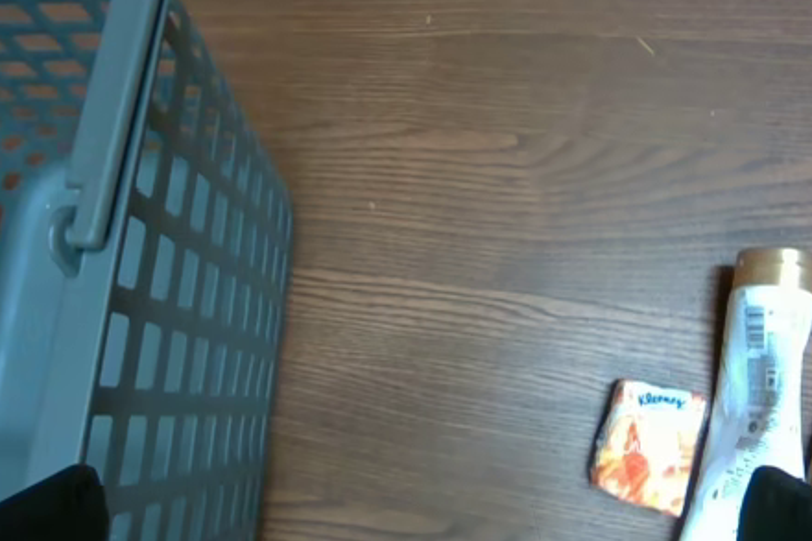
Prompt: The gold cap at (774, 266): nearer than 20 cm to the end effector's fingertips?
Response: no

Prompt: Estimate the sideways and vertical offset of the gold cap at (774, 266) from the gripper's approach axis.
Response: 21.9 cm to the right, 7.6 cm down

